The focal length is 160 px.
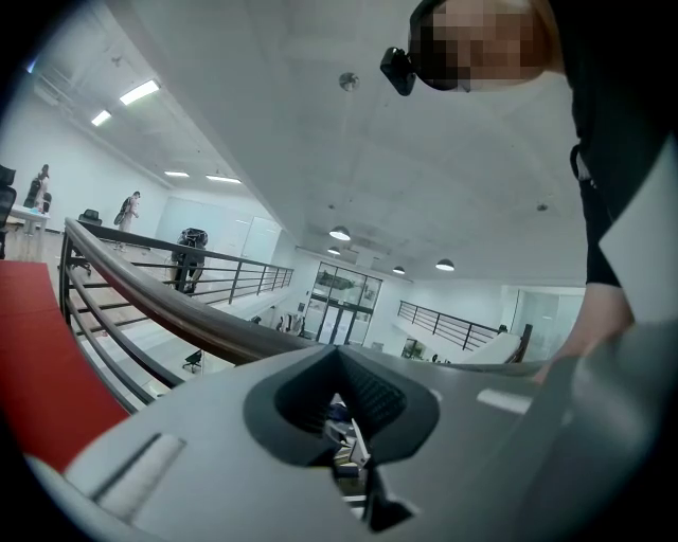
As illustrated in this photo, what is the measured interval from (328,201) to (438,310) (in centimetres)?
512.3

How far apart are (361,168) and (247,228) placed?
3417mm

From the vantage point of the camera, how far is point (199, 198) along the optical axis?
13.048 ft

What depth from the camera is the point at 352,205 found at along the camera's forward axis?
4246 millimetres

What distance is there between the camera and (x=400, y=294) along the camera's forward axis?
24.934 feet

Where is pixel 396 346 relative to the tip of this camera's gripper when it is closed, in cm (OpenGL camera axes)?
(303.0, -381.7, -737.6)

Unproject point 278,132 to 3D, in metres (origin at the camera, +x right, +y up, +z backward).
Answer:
(-0.826, 1.942, -1.773)

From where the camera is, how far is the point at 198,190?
3955mm

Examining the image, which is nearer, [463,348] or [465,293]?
[463,348]

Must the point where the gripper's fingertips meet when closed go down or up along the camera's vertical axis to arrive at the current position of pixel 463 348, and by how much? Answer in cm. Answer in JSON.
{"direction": "down", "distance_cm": 203.2}

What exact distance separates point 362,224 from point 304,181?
2330 millimetres

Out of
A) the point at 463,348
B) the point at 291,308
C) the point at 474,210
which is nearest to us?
the point at 474,210

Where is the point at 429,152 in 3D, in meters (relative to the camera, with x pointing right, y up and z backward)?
(1.388, 1.777, -1.901)

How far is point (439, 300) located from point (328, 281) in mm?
4592

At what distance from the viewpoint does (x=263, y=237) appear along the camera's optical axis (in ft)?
13.841

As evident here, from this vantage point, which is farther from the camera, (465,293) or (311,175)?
(465,293)

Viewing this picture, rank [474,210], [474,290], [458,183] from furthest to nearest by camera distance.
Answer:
[474,290] > [474,210] > [458,183]

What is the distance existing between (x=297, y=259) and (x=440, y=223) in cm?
555.0

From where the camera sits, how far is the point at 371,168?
2.690 metres

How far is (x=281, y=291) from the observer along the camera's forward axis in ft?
17.344

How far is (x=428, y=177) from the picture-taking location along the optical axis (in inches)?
94.31

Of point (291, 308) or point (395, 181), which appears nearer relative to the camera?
point (395, 181)

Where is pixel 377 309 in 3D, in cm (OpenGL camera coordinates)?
(194.3, -185.9, -746.0)

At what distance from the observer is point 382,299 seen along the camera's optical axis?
24.636ft

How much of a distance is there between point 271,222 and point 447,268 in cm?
477.1

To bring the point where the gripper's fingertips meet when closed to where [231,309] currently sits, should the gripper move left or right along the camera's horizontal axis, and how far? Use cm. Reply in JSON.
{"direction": "left", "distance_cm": 166.3}

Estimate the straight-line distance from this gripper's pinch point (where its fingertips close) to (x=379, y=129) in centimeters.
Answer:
274.6
